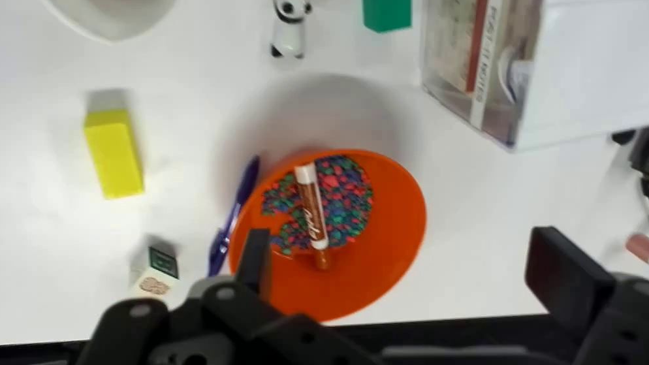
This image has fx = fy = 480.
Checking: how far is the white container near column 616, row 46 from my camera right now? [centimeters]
31.0 centimeters
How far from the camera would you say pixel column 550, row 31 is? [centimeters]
28.6 centimeters
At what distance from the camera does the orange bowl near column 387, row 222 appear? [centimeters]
47.7 centimeters
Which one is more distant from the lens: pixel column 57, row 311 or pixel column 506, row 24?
Pixel column 57, row 311
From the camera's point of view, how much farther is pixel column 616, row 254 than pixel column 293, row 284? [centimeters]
21.0 centimeters
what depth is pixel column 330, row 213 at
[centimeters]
47.4 centimeters
